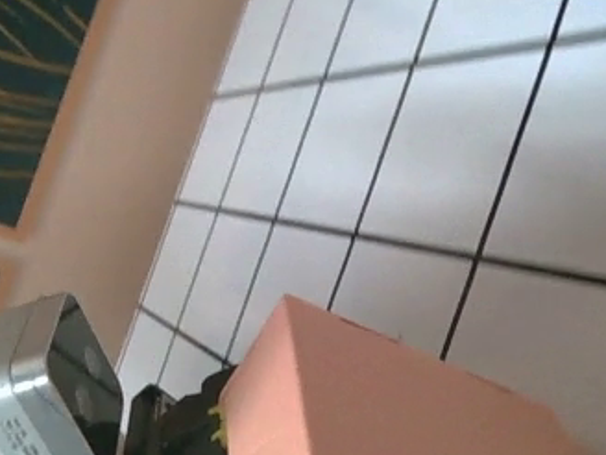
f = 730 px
Measured from the camera, point (571, 12) is 12.6 inches away.
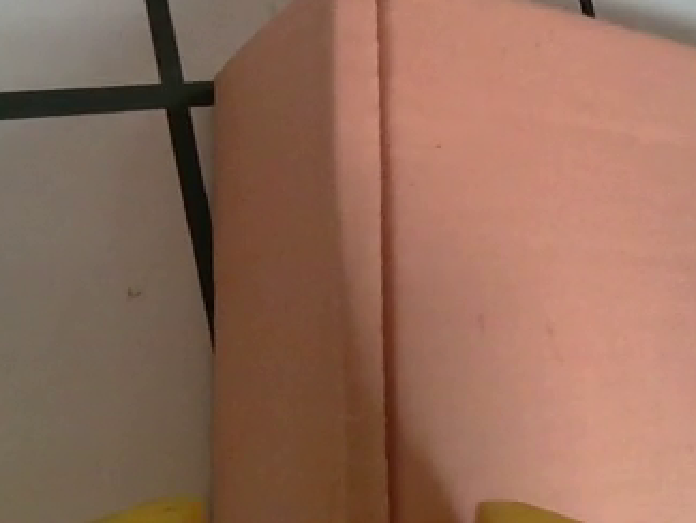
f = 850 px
Measured from the camera, point (472, 221) is 4.0 inches away.
